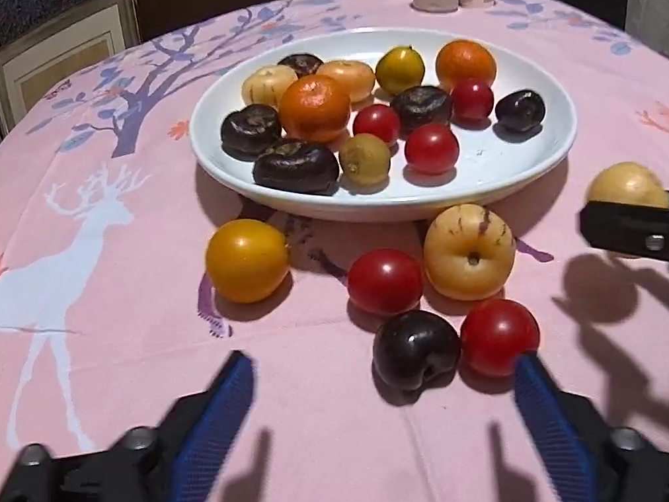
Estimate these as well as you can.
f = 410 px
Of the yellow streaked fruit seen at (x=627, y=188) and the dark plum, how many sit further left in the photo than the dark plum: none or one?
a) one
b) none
b
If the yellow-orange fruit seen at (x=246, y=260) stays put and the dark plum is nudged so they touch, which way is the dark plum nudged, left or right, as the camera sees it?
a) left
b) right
a
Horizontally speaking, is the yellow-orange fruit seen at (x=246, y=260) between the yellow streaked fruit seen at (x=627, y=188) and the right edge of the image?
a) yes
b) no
b
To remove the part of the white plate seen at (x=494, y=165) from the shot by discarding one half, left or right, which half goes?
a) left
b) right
b
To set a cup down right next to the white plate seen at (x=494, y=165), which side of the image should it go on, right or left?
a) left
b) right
b
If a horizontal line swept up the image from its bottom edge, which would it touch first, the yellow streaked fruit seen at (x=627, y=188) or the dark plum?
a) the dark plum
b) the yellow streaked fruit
a
